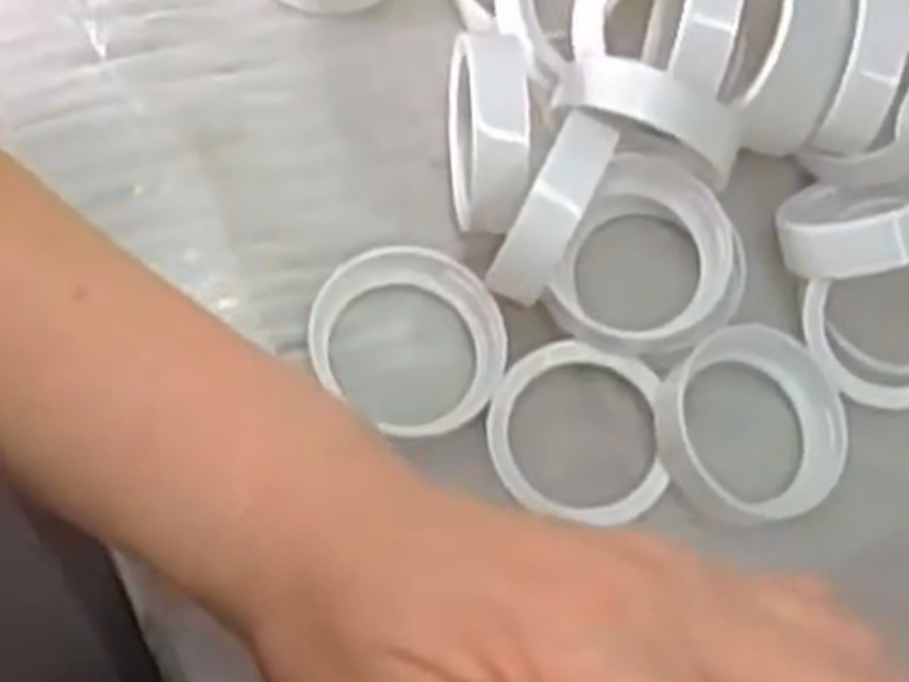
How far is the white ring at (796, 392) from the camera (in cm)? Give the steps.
Edge pixels: (753, 323), (753, 523)
Actual size ≈ 5.4 cm
Size in pixels = 523 - 323 = 200 px
Focal length ≈ 1430 px
Depth = focal length * actual size / size in pixels = 1430 * 5.4 / 200 = 38.6 cm
